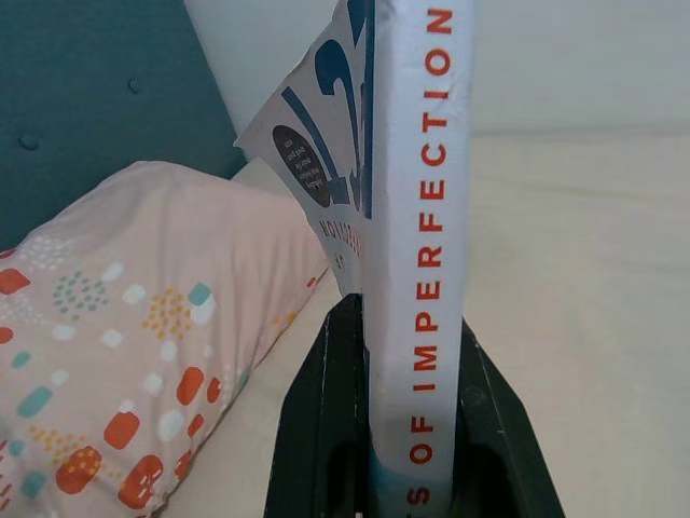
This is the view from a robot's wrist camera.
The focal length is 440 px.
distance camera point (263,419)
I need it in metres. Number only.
0.481
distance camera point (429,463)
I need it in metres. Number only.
0.065
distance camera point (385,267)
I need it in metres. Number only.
0.062
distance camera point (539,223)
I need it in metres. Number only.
0.597
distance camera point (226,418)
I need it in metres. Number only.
0.495
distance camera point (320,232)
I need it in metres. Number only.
0.175
